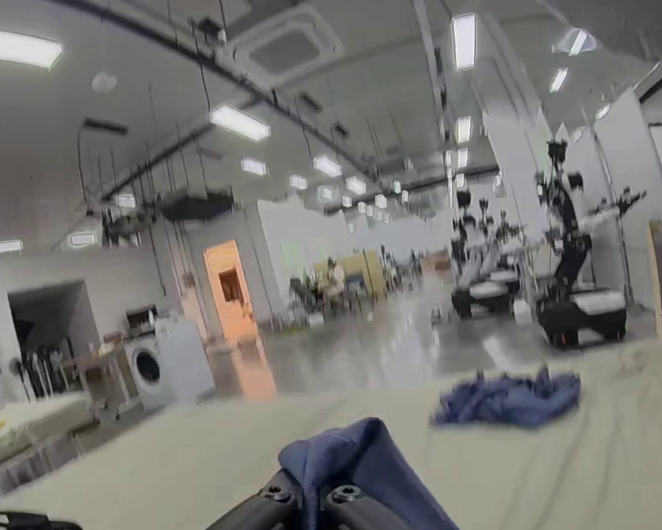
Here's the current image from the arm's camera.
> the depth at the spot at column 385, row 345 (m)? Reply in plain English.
The spot at column 385, row 345 lies at roughly 3.699 m from the camera.
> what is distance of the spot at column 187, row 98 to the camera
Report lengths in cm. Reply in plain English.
The camera sees the spot at column 187, row 98 at a depth of 600.2 cm.
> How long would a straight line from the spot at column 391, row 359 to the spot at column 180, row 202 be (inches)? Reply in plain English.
Straight-line distance, the spot at column 391, row 359 to the spot at column 180, row 202: 226.7 in.
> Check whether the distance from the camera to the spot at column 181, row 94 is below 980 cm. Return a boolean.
True
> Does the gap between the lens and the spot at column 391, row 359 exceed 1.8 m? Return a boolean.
True
